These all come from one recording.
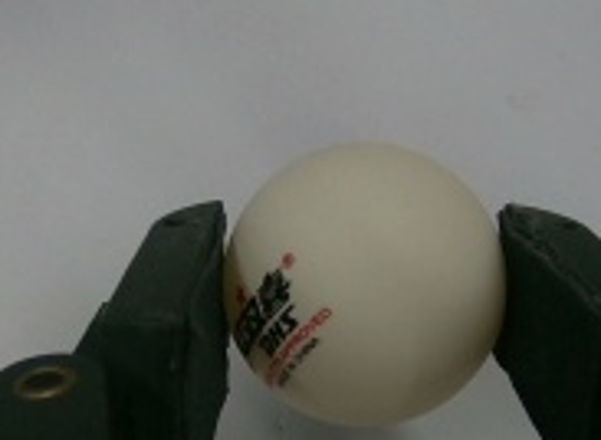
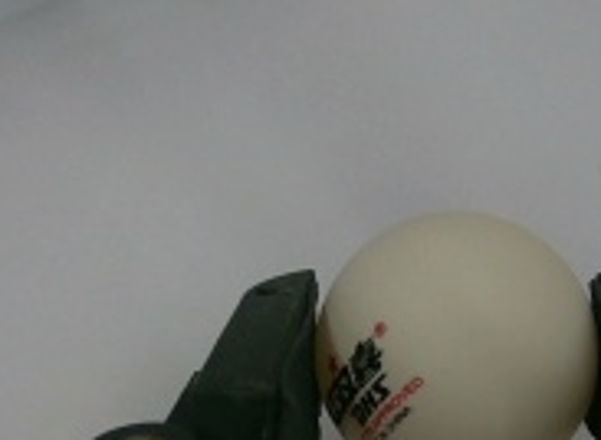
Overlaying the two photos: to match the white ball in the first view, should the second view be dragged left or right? left
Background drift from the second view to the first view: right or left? left
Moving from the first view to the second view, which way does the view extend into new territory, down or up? up
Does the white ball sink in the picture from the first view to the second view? yes
